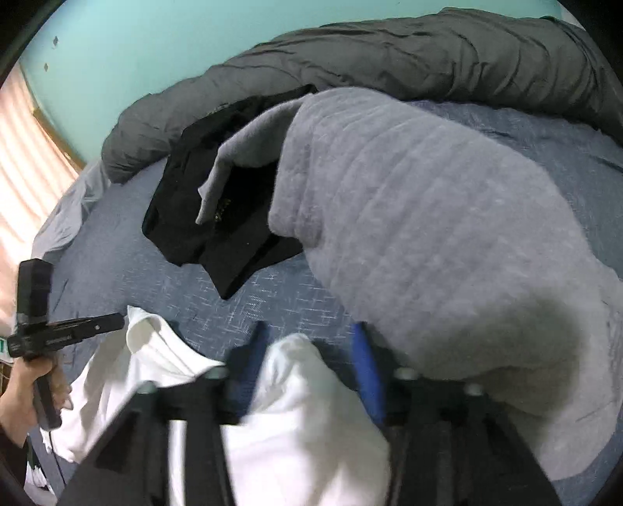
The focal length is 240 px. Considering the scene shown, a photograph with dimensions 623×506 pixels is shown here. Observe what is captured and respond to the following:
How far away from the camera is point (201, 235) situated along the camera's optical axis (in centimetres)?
27.6

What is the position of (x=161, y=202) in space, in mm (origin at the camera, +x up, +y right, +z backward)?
(106, -245, -327)

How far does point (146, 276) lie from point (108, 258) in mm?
230

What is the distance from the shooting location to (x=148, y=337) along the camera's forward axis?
0.744 feet

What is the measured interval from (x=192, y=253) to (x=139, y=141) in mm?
635

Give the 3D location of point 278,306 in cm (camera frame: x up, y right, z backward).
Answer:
(-3.6, -3.0, -22.0)

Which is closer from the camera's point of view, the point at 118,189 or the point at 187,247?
the point at 187,247

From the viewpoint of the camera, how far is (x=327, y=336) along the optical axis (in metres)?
0.196

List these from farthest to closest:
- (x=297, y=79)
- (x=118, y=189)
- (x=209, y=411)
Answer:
(x=118, y=189) > (x=297, y=79) > (x=209, y=411)

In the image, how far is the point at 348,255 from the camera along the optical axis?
0.164 metres

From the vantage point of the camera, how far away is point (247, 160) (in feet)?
0.736

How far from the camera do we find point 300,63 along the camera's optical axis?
37.9 centimetres

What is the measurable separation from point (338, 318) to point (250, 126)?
0.639 ft

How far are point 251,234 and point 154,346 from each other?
17.4 cm

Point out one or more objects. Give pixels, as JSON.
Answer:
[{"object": "grey garment", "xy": [428, 234]}, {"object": "turquoise wall", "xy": [136, 47]}, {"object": "dark duvet", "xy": [389, 55]}]

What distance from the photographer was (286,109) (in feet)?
0.606

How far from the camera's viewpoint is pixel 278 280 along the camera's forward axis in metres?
0.234

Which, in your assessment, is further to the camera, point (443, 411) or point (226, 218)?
point (226, 218)
